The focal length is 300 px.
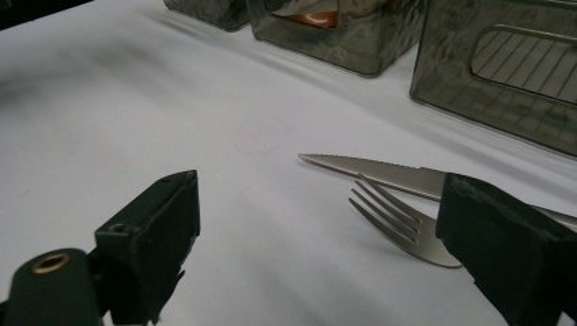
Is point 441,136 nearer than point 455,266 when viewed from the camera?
No

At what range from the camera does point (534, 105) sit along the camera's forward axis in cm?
16.1

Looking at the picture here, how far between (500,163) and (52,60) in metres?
0.448

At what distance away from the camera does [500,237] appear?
69mm

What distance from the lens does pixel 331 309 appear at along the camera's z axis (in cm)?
12.7

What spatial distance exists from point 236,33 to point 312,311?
0.979ft

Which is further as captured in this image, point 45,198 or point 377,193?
point 45,198

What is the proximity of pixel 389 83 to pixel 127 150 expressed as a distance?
0.672ft

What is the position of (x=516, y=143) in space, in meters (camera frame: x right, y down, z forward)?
(0.137, -0.012, 0.175)

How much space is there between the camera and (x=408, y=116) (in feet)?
0.666

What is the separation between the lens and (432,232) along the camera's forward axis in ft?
0.468

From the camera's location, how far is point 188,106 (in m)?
0.244

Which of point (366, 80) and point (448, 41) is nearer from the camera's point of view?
point (448, 41)

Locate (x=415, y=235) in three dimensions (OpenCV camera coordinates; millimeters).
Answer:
(62, 35, 143)

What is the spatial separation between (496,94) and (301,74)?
143mm

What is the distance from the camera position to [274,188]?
17.5 centimetres

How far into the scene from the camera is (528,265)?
0.061 meters
